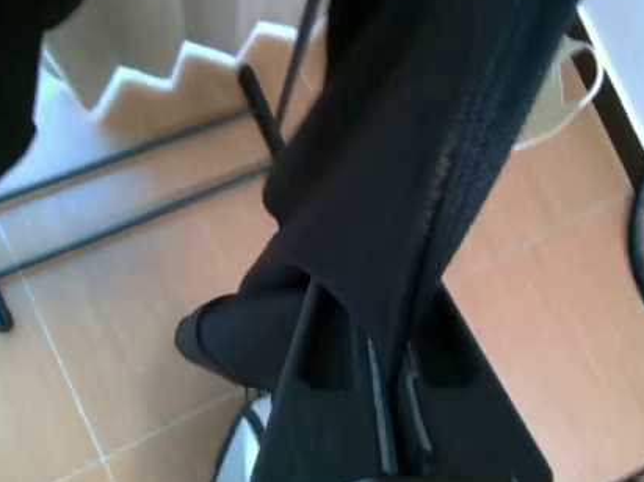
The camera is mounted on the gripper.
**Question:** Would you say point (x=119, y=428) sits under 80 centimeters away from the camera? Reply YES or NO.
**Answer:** NO

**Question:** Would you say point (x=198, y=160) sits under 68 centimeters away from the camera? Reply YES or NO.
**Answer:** NO

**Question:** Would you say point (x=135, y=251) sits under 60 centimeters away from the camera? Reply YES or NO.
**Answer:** NO

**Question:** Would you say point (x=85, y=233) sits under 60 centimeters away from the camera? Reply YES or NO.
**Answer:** NO

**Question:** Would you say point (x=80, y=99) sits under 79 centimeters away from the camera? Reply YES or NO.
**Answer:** NO

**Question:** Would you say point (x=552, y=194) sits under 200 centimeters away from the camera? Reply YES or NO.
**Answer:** YES

